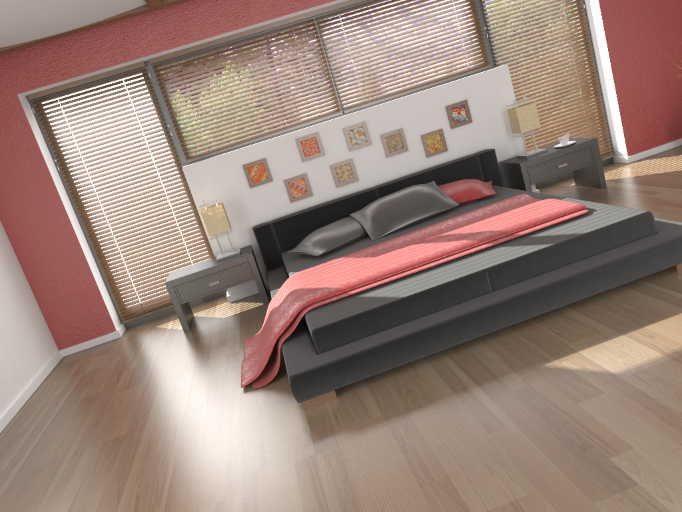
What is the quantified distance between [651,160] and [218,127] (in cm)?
390

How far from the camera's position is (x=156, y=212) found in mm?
5088

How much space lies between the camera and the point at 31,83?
15.1ft

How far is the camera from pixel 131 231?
510 centimetres

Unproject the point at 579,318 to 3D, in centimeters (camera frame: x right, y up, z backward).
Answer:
(113, -30, -281)

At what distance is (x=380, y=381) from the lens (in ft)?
9.21

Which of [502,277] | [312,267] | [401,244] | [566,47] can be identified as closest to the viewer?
[502,277]

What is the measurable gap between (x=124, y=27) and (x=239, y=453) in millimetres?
3586

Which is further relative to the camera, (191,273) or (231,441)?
(191,273)

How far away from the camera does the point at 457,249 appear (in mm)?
3263

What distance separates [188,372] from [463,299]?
1.83m

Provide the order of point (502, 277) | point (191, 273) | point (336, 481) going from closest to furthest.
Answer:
point (336, 481) < point (502, 277) < point (191, 273)

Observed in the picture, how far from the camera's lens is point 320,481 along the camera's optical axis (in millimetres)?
2176

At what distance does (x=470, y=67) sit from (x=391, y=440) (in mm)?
4011

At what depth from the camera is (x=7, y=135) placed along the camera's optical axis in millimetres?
4628

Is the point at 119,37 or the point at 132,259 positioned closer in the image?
the point at 119,37

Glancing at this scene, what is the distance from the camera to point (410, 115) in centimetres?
503

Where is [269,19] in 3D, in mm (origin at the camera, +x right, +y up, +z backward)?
(-581, 1916, -4794)

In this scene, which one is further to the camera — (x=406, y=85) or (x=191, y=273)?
(x=406, y=85)

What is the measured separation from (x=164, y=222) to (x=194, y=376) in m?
1.93

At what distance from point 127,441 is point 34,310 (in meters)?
2.32

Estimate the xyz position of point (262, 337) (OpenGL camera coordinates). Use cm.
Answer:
(-49, -52, -373)

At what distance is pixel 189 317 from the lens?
4759 millimetres
